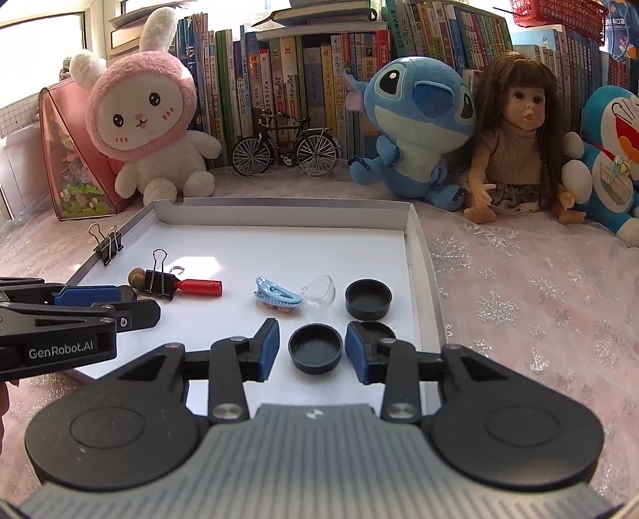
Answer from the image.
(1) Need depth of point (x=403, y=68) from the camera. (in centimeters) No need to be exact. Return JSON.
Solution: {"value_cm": 29}
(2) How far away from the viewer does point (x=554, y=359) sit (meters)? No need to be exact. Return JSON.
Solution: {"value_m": 0.16}
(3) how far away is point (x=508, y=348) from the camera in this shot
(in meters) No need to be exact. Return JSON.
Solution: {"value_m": 0.17}
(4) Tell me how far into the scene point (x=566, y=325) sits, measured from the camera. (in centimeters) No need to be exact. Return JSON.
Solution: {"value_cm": 18}
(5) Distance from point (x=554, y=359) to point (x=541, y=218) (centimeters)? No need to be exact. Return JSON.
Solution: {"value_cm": 24}
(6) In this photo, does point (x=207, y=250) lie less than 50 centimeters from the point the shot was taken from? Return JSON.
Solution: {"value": true}
